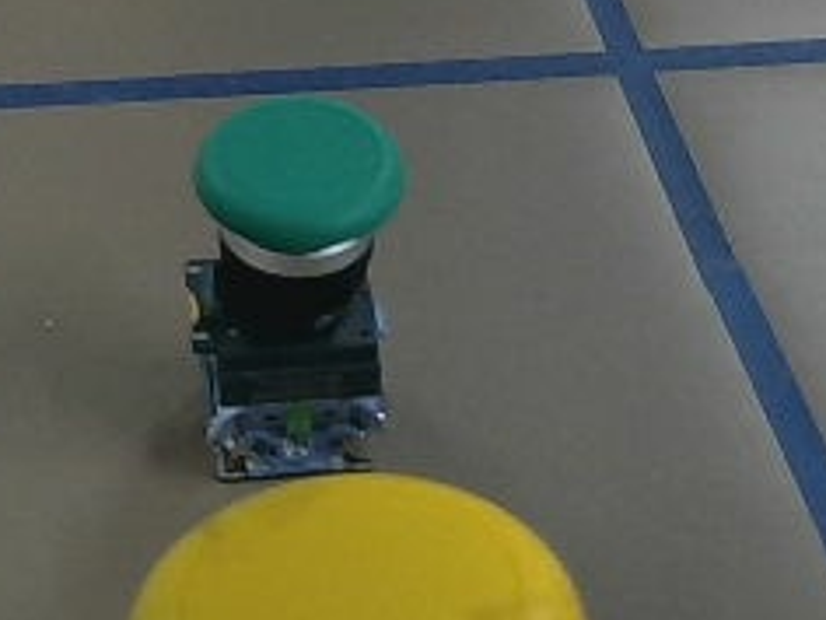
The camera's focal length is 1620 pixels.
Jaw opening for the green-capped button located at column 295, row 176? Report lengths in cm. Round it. 4 cm
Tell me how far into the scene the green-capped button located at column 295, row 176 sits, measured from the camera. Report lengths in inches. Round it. 12 in
